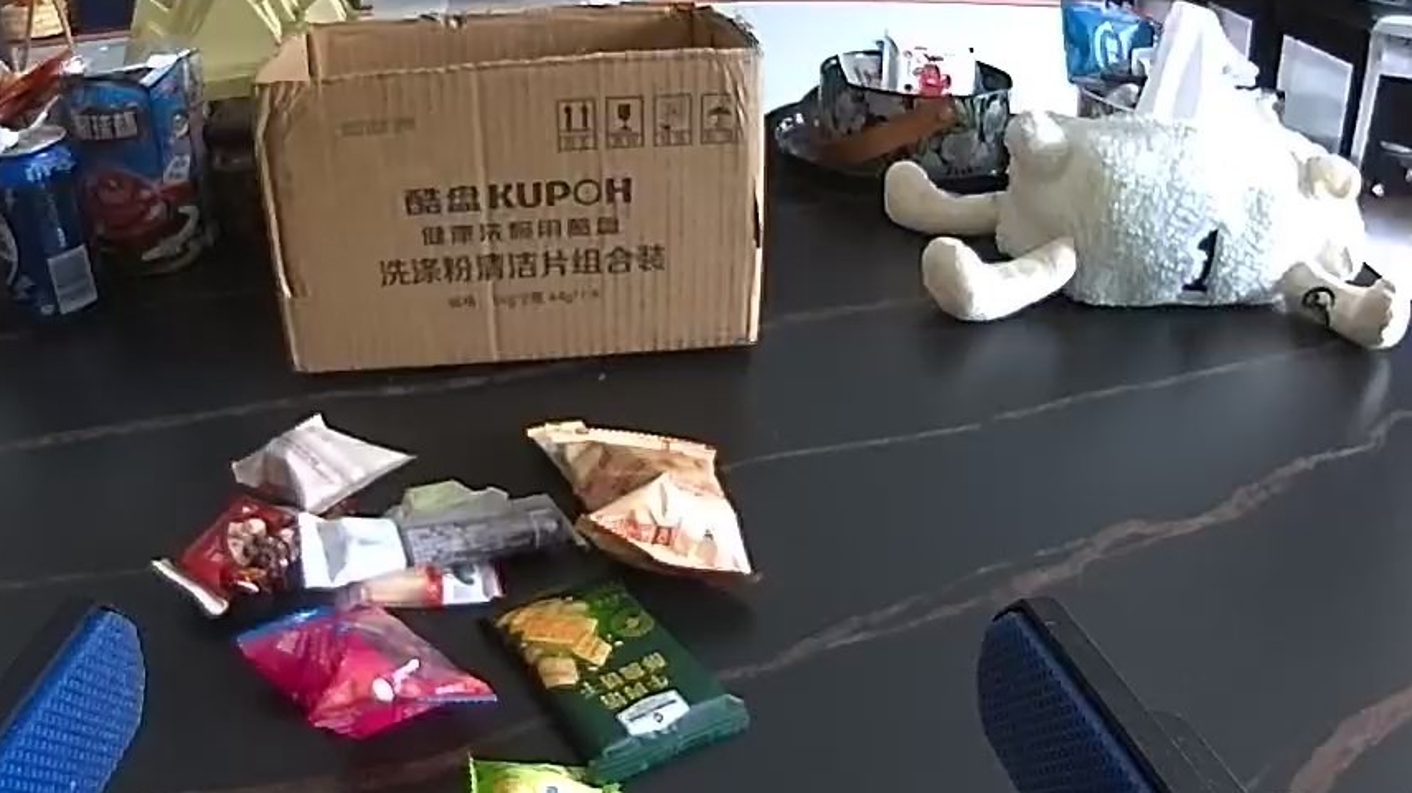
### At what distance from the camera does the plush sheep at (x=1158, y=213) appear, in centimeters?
Its depth is about 49 centimeters.

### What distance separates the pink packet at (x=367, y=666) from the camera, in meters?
About 0.29 meters.

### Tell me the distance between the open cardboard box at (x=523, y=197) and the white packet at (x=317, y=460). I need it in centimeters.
They're about 15 centimeters apart.

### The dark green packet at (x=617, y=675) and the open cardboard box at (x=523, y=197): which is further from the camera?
The open cardboard box is further away.

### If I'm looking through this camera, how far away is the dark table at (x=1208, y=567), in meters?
It's about 0.34 meters away.

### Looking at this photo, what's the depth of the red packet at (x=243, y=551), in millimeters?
365 millimeters from the camera.

